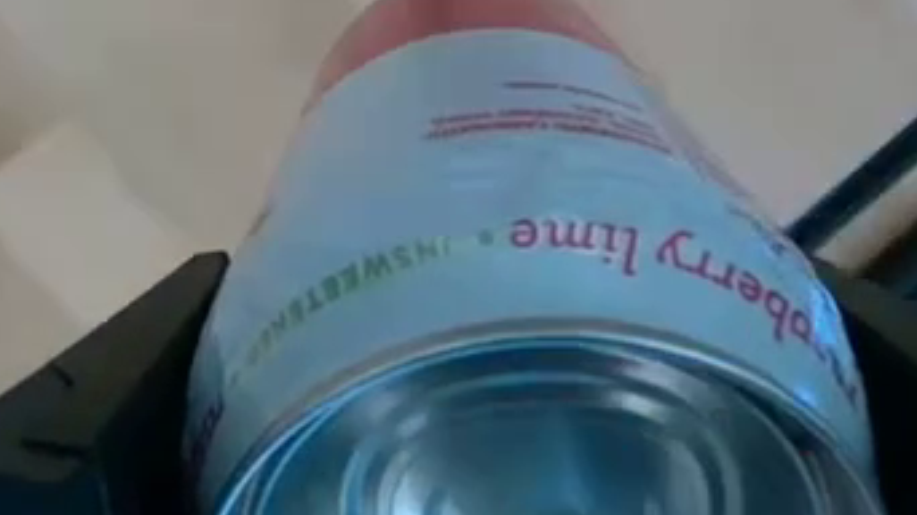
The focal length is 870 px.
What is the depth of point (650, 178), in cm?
7.5
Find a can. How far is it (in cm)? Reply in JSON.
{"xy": [529, 443], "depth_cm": 6.7}
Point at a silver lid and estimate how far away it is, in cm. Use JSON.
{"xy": [548, 492], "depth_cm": 6.8}
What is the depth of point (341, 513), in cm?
6.9
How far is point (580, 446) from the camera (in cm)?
6.7
